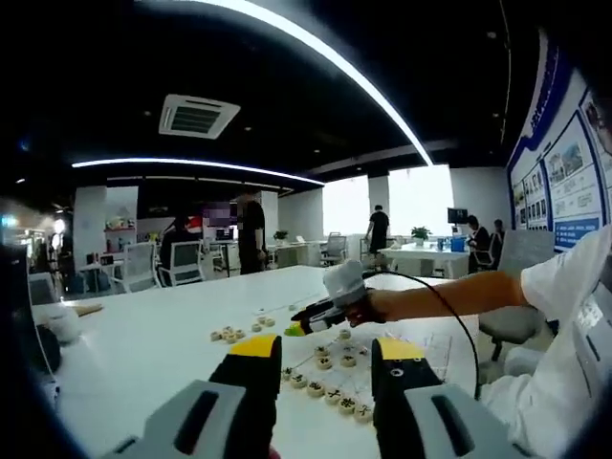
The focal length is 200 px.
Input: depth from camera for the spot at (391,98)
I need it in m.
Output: ~2.04 metres
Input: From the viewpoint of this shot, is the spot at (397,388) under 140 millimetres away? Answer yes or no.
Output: Yes
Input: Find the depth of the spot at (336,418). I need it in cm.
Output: ~20 centimetres
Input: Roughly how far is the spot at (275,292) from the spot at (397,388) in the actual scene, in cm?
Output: ~79 centimetres
